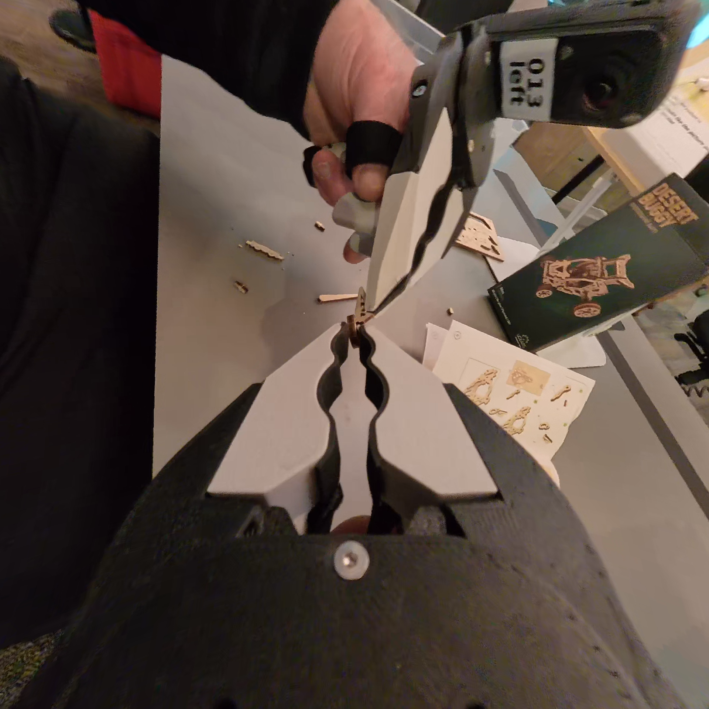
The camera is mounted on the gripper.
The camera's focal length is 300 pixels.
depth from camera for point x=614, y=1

13.2cm

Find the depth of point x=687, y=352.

258.9cm

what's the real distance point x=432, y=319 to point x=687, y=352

361.8cm

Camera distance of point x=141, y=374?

21.0cm

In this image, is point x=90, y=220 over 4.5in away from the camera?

Yes

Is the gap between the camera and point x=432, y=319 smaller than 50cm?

Yes

